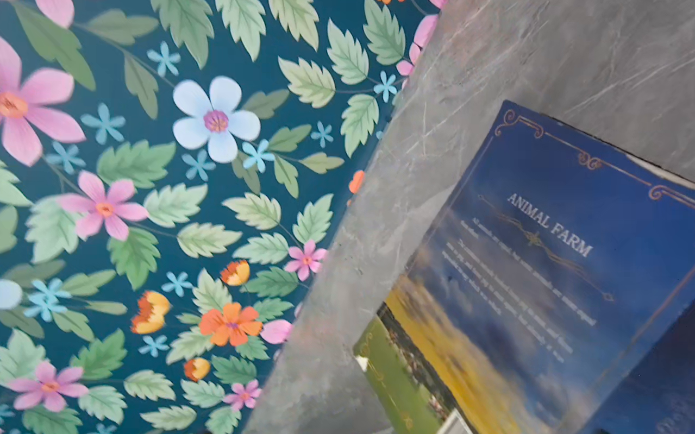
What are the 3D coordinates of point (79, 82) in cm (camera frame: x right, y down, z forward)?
(-23.7, -11.1, 36.8)

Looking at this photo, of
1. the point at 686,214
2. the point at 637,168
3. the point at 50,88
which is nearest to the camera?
the point at 686,214

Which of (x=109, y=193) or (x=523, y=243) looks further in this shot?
(x=109, y=193)

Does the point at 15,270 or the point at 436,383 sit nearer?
the point at 436,383

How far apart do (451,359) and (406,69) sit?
36.2 cm

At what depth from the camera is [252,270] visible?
50.9 cm

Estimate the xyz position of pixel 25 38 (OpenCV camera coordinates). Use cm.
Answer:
(-26.1, -13.4, 34.6)

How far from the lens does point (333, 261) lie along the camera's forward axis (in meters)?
0.487

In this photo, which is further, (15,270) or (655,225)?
(15,270)

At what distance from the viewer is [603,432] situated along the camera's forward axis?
0.079m

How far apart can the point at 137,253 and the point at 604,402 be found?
18.31 inches

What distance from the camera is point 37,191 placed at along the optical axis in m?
0.391

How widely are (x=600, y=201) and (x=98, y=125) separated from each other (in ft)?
1.398

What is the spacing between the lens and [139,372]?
1.684ft

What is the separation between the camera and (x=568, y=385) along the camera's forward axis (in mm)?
160

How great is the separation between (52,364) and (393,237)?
0.428m

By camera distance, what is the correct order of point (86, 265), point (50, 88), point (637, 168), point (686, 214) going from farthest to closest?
point (86, 265), point (50, 88), point (637, 168), point (686, 214)

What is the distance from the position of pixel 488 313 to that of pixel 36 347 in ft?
1.669

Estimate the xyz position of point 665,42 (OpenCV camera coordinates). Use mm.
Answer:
(208, -107, 222)

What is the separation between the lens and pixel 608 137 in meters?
0.235

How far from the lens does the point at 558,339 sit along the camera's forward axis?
16.9 centimetres

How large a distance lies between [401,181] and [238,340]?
331mm

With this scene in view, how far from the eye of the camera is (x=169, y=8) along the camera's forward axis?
1.210 ft
